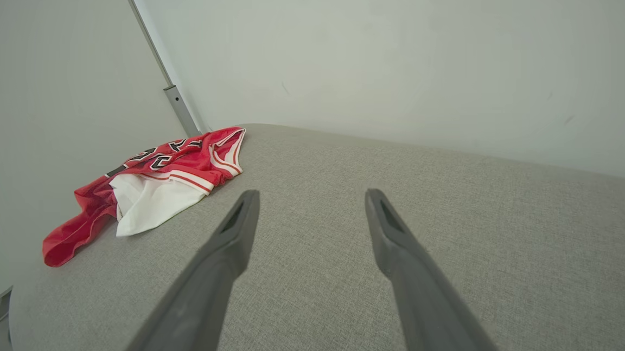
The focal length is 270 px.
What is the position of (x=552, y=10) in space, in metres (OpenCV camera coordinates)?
(0.306, -0.211, 0.308)

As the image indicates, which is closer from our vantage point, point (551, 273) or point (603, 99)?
point (551, 273)

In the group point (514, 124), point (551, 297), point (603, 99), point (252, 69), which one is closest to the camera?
point (551, 297)

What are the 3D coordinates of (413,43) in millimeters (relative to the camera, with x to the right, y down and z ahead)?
(168, -222, 430)

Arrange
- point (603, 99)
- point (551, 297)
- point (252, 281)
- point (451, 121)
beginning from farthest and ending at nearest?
point (451, 121)
point (603, 99)
point (252, 281)
point (551, 297)

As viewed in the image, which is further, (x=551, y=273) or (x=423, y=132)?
(x=423, y=132)

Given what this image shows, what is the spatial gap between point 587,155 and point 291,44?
56.5 cm

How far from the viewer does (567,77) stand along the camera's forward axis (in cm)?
33.7

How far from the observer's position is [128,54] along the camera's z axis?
806 millimetres

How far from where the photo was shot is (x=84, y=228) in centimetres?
34.5

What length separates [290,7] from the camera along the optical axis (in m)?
0.525

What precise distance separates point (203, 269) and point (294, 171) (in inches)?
11.47

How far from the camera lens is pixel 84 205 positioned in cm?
34.7

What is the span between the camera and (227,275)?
0.074 meters

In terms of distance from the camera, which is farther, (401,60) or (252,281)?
(401,60)

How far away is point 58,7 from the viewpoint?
660 mm

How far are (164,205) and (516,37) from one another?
53.1cm

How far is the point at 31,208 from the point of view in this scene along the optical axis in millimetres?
725

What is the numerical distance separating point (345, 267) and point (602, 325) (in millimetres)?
172

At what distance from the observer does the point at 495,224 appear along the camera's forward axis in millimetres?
229

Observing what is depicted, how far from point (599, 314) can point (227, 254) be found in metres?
0.235

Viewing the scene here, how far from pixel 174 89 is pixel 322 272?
0.927 metres

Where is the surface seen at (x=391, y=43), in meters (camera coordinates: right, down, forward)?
(0.138, -0.232, 0.450)
